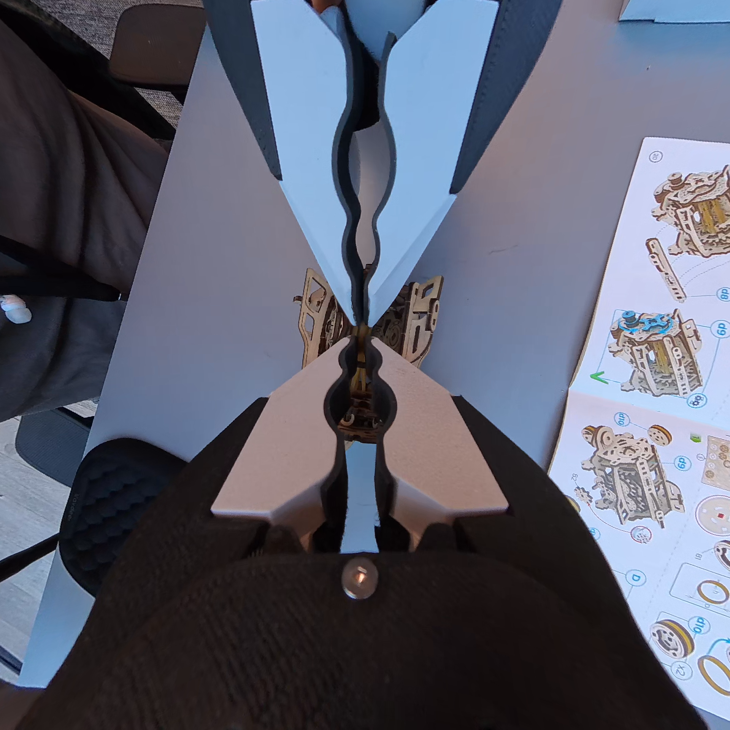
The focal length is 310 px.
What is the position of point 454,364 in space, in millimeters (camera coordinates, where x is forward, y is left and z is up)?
(203, -59, 0)

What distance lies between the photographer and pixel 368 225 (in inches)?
8.50

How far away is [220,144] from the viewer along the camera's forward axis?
24.4 centimetres

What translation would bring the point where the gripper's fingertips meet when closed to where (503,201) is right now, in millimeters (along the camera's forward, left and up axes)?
(44, -91, 92)

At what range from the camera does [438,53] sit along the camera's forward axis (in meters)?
0.079

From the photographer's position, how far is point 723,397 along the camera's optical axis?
0.167m

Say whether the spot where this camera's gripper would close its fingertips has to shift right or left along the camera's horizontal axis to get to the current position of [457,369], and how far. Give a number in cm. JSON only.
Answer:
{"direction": "right", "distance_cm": 6.3}

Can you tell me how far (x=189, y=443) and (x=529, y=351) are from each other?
261 mm

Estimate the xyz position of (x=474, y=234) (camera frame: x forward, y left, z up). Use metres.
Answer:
(0.201, -0.072, 0.086)

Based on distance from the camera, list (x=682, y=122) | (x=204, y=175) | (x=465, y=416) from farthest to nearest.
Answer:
(x=204, y=175) > (x=682, y=122) > (x=465, y=416)

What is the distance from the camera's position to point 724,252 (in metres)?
0.170

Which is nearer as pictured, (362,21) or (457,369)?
(362,21)

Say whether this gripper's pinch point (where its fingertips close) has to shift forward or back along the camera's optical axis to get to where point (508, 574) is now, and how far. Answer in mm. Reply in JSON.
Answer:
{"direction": "back", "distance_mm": 103}

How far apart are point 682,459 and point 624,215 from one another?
0.143m

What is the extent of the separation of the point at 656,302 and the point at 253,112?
0.221 metres

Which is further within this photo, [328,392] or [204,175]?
[204,175]

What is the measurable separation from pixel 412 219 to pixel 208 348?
20.3 centimetres

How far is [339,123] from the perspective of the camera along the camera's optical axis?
9.2 centimetres

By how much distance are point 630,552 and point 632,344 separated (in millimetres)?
120

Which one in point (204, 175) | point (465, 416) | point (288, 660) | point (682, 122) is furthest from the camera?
point (204, 175)

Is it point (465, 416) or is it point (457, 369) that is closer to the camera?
point (465, 416)

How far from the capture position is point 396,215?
103 mm

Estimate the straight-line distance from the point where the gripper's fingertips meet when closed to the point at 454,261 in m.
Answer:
0.097

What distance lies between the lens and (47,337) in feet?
0.824

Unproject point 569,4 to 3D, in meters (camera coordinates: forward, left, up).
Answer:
(0.190, -0.126, 0.223)

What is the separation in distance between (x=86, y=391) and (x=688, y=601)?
0.511 m

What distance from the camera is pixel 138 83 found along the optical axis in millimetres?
402
